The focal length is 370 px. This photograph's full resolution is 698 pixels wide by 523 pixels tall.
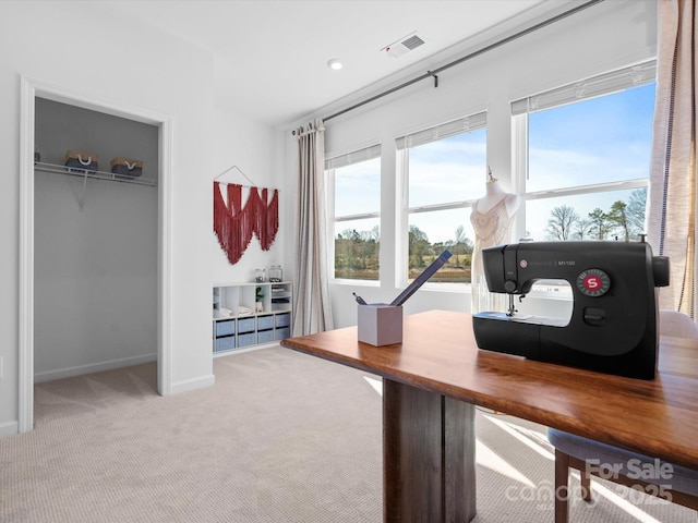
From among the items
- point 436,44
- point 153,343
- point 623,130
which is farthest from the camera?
point 153,343

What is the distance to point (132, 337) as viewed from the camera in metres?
3.71

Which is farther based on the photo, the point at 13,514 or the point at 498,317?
the point at 13,514

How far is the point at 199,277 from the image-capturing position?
10.1 ft

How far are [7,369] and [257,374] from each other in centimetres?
173

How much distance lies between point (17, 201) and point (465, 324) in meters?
2.65

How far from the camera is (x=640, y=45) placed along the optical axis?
2.32m

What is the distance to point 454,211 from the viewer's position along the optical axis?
3.45 metres

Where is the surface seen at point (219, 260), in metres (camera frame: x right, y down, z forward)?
(-1.50, -0.01, 4.32)

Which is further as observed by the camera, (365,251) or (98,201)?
(365,251)

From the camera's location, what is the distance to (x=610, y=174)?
2559mm

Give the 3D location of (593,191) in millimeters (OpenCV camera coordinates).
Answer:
(1717, -493, 2621)

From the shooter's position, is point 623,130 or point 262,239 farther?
point 262,239

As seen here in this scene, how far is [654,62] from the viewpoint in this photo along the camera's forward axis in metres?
2.30

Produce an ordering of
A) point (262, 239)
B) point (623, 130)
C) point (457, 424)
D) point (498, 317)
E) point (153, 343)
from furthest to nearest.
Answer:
point (262, 239) → point (153, 343) → point (623, 130) → point (457, 424) → point (498, 317)

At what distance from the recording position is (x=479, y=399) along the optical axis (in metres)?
0.72

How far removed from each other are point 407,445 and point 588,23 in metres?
2.97

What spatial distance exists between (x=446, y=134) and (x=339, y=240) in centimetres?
183

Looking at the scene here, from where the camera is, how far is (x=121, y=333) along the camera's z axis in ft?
11.9

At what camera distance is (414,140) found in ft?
11.8

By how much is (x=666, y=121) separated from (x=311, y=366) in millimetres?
3209

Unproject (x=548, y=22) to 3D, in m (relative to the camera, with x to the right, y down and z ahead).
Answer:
(1.37, -1.65, 2.58)

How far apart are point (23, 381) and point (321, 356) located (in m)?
2.29
